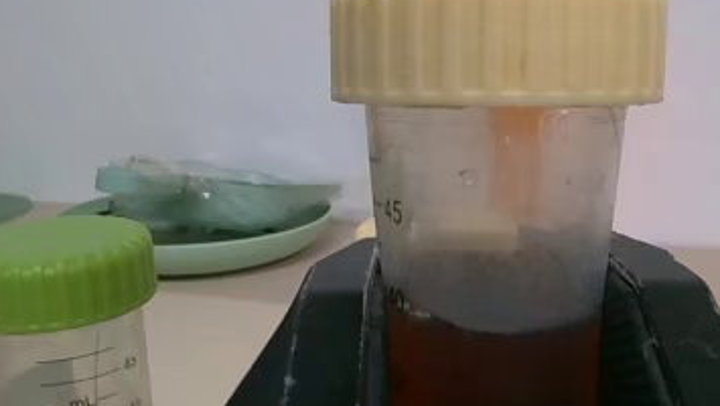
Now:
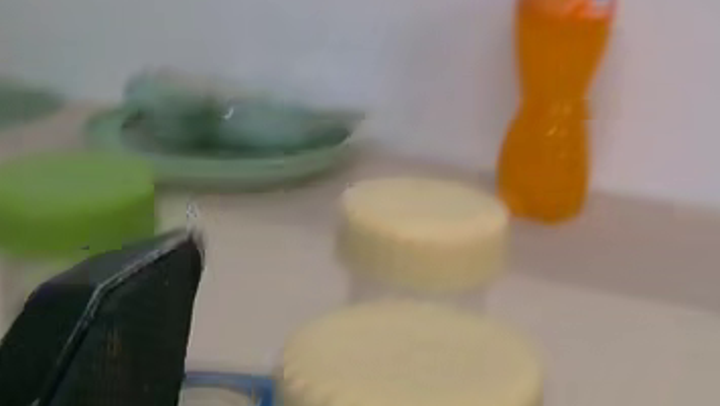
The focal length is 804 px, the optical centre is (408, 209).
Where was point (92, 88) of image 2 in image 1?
[55, 192]
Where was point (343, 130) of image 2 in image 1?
[323, 204]
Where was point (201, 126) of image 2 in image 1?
[179, 209]
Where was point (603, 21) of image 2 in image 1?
hidden
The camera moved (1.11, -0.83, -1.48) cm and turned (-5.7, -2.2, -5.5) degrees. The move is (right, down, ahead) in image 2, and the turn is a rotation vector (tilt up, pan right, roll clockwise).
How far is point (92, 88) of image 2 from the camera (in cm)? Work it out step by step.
Match in image 1: (55, 192)
Lens distortion: small
Corrected for the turn = (55, 192) rotated by (5.7, 2.2, 5.5) degrees = (95, 80)
Disparity in y = 80 - 88 = -8 px, too small to triangulate
Depth by eye ≈ 73.2 cm
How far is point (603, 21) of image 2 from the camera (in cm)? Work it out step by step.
Match in image 1: hidden, so can't triangulate
Depth by eye ≈ 48.6 cm
